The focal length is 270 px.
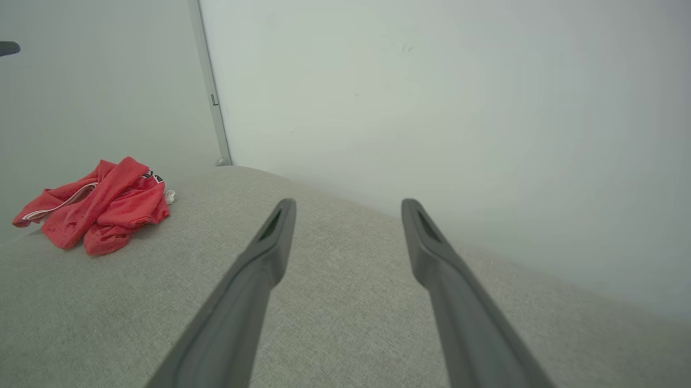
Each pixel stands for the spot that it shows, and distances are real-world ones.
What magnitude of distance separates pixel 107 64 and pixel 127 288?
69.4 cm

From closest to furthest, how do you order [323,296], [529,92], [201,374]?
[201,374] → [323,296] → [529,92]

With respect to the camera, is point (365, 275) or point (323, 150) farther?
point (323, 150)

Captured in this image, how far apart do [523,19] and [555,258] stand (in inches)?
15.81

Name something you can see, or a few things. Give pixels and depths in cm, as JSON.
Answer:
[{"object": "grey corner post", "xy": [208, 80], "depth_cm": 85.9}, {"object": "garment", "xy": [102, 205], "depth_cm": 36.3}]

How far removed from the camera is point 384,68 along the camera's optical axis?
1.728 feet

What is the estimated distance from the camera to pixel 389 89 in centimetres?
53.4

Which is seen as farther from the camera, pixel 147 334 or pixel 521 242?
pixel 521 242

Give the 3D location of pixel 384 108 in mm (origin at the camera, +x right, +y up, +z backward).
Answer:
(84, 174, -555)

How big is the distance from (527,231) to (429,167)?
0.694ft

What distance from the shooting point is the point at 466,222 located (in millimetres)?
534

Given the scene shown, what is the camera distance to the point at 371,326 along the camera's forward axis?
0.242 metres

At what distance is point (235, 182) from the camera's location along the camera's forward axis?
1.748 feet

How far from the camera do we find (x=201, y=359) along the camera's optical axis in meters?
0.054

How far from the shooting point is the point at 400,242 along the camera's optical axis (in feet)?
1.211

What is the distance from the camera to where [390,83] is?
1.736 feet

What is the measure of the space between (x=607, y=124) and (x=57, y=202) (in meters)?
0.836

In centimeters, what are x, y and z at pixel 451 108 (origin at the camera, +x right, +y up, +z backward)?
(19.5, 15.0, -47.8)
